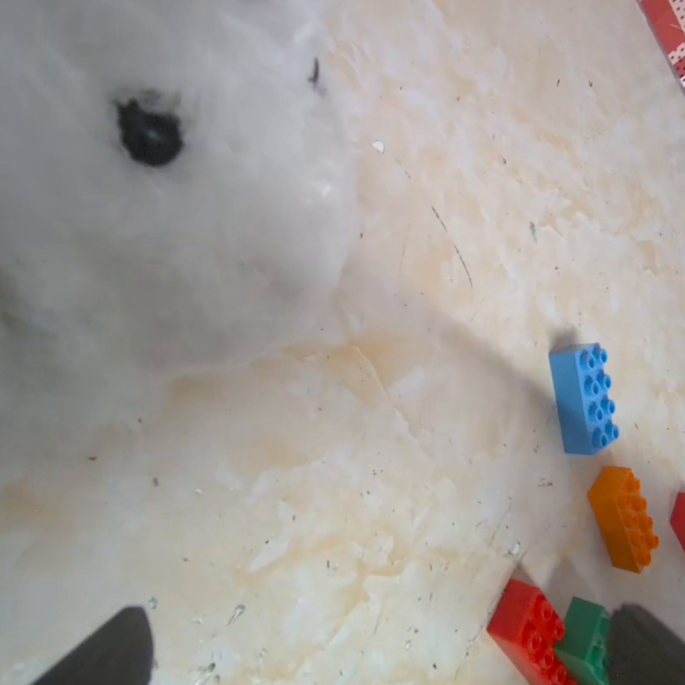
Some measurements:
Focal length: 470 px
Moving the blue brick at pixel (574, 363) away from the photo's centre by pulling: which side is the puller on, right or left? Right
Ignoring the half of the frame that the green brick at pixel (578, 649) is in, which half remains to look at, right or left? Left
